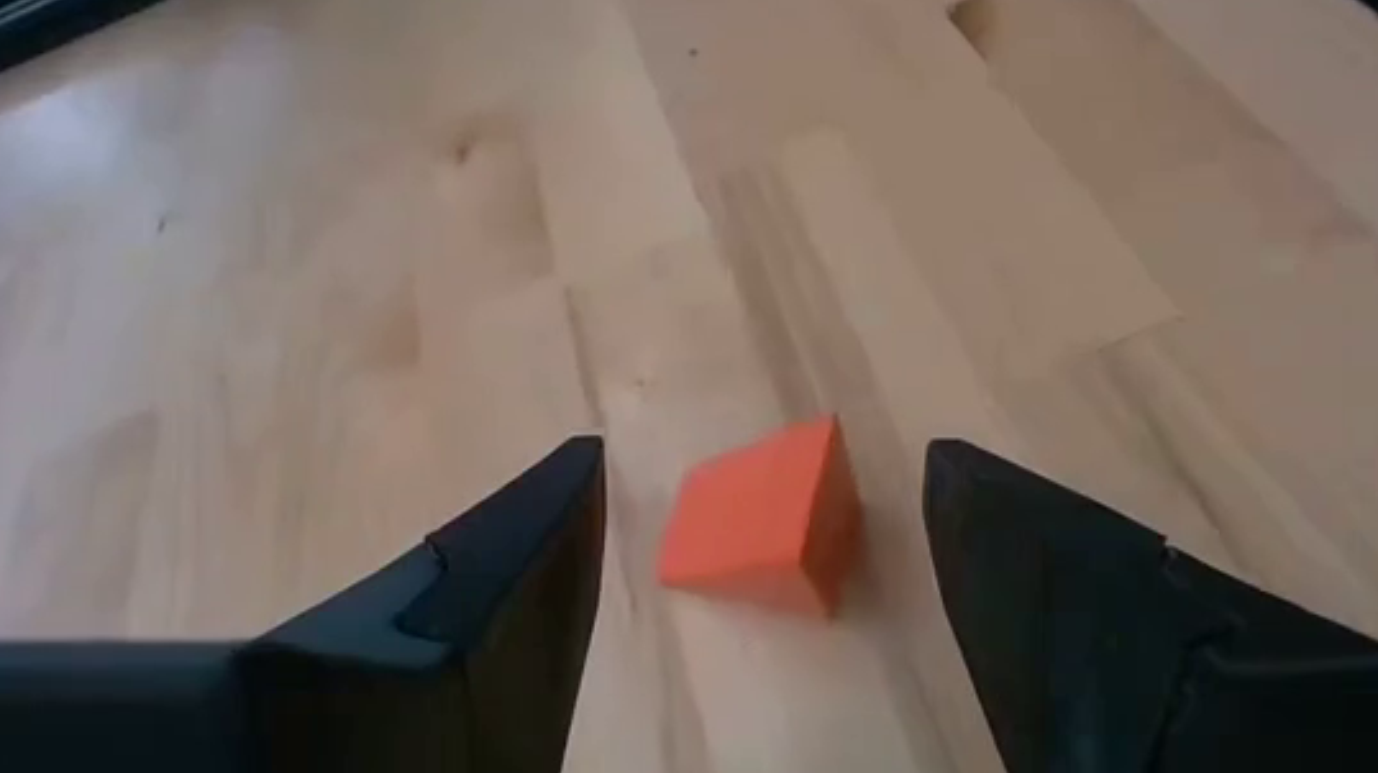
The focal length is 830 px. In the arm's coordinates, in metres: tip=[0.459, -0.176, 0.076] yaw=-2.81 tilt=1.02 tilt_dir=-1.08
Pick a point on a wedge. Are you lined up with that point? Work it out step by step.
Wedge: pixel (759, 513)
Where the gripper would land if lowered straight down: (842, 660)
Offset right in the picture ≈ -0.010 m
Offset up in the picture ≈ 0.018 m
Picture right, in the arm's axes = (cos(yaw), sin(yaw)) = (cos(-2.81), sin(-2.81)) = (-0.946, -0.326)
Picture up, in the arm's axes = (-sin(yaw), cos(yaw)) = (0.326, -0.946)
Move = offset right × picture right + offset up × picture up = -0.010 × (-0.946, -0.326) + 0.018 × (0.326, -0.946) = (0.015, -0.014) m
Target = tip + move = (0.459, -0.176) + (0.015, -0.014) = (0.474, -0.190) m
Distance to move = √(0.015² + (-0.014)²) = 0.021 m
Lined up (within 0.02 m)? 0.021 ≥ 0.02, so no
